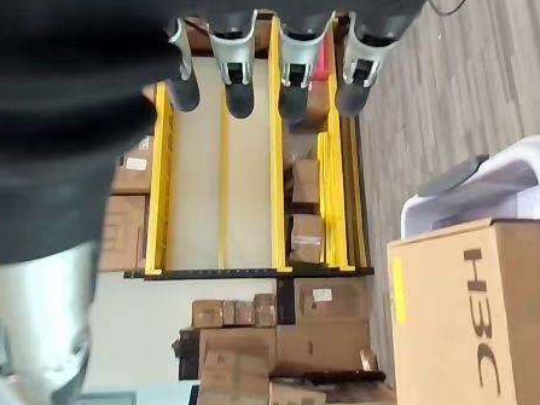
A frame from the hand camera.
Query: Is the camera closer to the point at (512, 125) than to the point at (344, 308)? True or false?
Result: true
Query: What is the distance between the camera and the point at (267, 346) (inches)?
Result: 83.6 in
Query: What distance separates the point at (402, 19) from the camera (inches)?
Result: 4.2 in
Query: What's the camera's distance to the point at (222, 35) (inches)?
Result: 5.0 in
